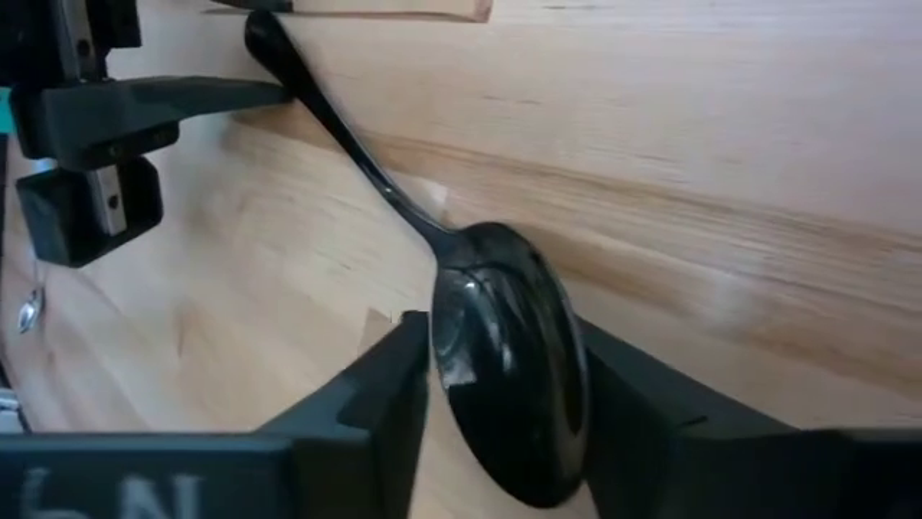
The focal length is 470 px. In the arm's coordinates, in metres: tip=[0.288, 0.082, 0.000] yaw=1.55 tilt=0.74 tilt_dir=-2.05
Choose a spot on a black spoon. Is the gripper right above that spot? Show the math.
Black spoon: pixel (507, 345)
Where the gripper would land: (503, 335)
Gap right in the picture ≈ 0.014 m
Gap up in the picture ≈ 0.003 m
Picture right, in the arm's axes = (cos(yaw), sin(yaw)) = (cos(1.55), sin(1.55)) = (0.021, 1.000)
Picture up, in the arm's axes = (-sin(yaw), cos(yaw)) = (-1.000, 0.021)
Move = gap right × picture right + gap up × picture up = 0.014 × (0.021, 1.000) + 0.003 × (-1.000, 0.021) = (-0.003, 0.014) m
New position = tip + move = (0.288, 0.082) + (-0.003, 0.014) = (0.285, 0.096) m
Distance to move = √((-0.003)² + 0.014²) = 0.014 m
Lined up (within 0.02 m)? 0.014 < 0.02, so yes
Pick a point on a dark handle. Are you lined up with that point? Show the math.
Dark handle: pixel (270, 45)
Where the gripper would land: (503, 335)
Gap right in the picture ≈ -0.108 m
Gap up in the picture ≈ 0.094 m
Picture right, in the arm's axes = (cos(yaw), sin(yaw)) = (cos(1.55), sin(1.55)) = (0.021, 1.000)
Picture up, in the arm's axes = (-sin(yaw), cos(yaw)) = (-1.000, 0.021)
Move = gap right × picture right + gap up × picture up = -0.108 × (0.021, 1.000) + 0.094 × (-1.000, 0.021) = (-0.096, -0.106) m
New position = tip + move = (0.288, 0.082) + (-0.096, -0.106) = (0.192, -0.024) m
Distance to move = √((-0.096)² + (-0.106)²) = 0.143 m
Lined up (within 0.02 m)? 0.143 ≥ 0.02, so no
